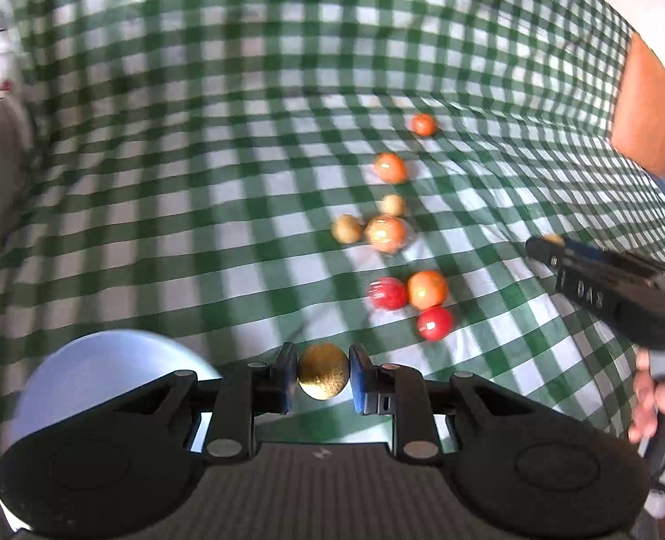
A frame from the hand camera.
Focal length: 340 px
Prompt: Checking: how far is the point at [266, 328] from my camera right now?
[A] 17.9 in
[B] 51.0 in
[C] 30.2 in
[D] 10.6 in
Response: D

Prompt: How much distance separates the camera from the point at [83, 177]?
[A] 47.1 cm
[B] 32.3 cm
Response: B

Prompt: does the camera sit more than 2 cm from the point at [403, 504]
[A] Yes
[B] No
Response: A

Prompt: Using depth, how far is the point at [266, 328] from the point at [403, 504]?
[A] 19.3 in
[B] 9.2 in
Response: B

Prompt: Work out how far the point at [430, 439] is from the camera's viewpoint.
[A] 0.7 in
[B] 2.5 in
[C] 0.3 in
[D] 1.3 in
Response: B

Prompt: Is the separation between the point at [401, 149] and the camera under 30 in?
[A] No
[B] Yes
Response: B

